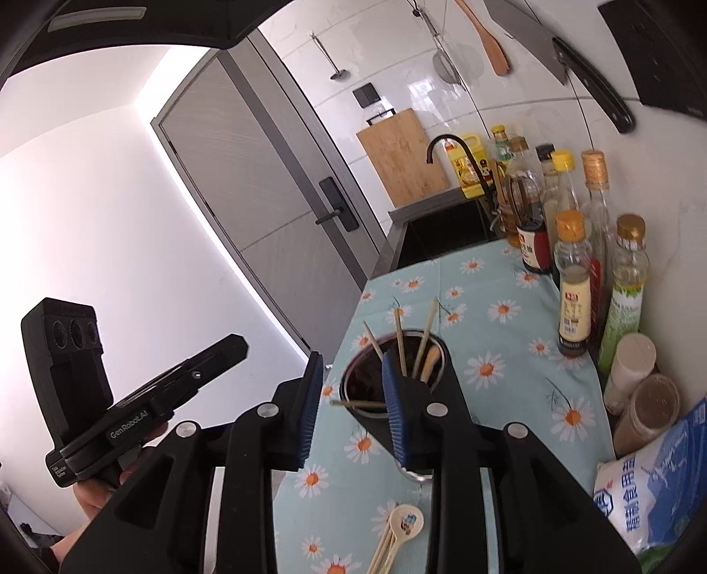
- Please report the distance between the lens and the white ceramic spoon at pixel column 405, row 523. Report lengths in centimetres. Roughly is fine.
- 22 cm
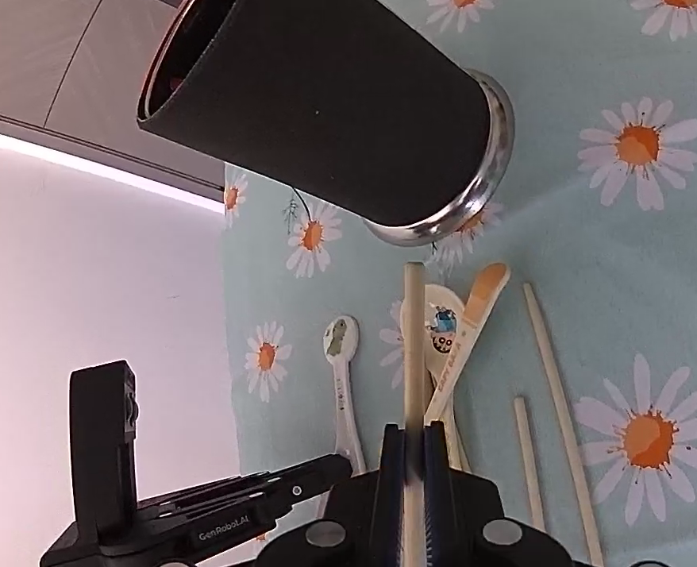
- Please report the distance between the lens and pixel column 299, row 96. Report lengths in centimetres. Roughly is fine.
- 18 cm
